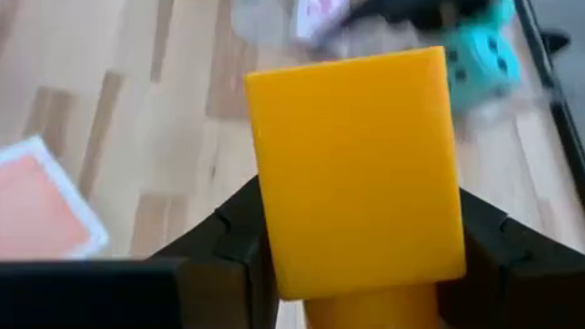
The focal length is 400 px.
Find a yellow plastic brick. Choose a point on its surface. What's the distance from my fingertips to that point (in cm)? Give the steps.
Where the fingertips would meet: pixel (348, 182), depth ~ 10.9 cm
Yellow plastic brick: pixel (359, 166), depth ~ 6.7 cm
Forward = object depth - fingertip depth = 6.7 - 10.9 = -4.2 cm
Right of the fingertips ~ -0.2 cm
Down from the fingertips ~ -1.0 cm
Straight-line distance = sqrt(forward**2 + right**2 + down**2) = sqrt((-4.2)**2 + (-0.2)**2 + (-1.0)**2) = 4.3 cm
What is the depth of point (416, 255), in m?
0.07
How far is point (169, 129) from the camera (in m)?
0.35
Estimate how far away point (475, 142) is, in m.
0.53
